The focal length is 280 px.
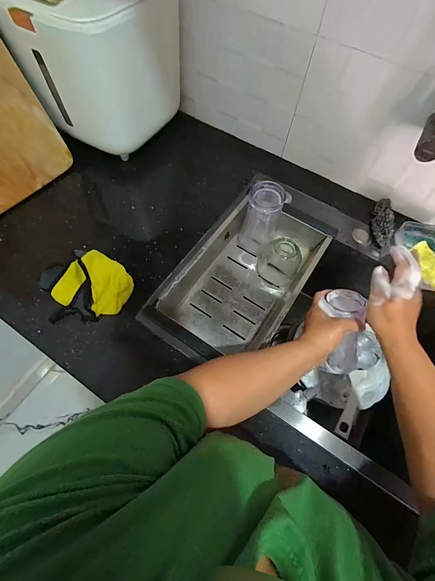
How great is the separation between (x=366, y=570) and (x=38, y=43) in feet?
2.57

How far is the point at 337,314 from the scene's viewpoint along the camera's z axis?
434mm

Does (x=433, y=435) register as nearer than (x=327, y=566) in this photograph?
No

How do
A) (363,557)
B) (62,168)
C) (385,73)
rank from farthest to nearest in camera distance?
(62,168) > (385,73) > (363,557)

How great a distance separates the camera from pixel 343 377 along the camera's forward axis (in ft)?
1.96

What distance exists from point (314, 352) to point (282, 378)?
63mm

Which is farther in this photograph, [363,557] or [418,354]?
[418,354]

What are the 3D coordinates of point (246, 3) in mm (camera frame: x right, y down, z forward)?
(50, -498, 489)

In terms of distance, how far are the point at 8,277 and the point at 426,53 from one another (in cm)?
74.9

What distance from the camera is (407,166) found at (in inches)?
21.28

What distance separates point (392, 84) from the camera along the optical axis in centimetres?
46.3

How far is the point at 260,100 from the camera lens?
23.30 inches

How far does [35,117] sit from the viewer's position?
53.6cm

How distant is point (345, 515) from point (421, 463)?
106mm

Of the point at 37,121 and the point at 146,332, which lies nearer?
the point at 146,332

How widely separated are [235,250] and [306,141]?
11.06 inches

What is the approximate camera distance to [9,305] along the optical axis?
465 mm

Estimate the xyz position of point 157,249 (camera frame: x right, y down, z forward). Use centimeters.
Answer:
(-11.6, -7.9, 53.9)

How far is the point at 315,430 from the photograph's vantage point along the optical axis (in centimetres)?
40.9

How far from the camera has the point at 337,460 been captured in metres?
0.39

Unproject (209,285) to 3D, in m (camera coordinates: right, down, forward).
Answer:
(-0.015, -0.010, 0.555)

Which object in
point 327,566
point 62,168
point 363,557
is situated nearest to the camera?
point 327,566

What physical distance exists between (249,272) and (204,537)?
43.6cm
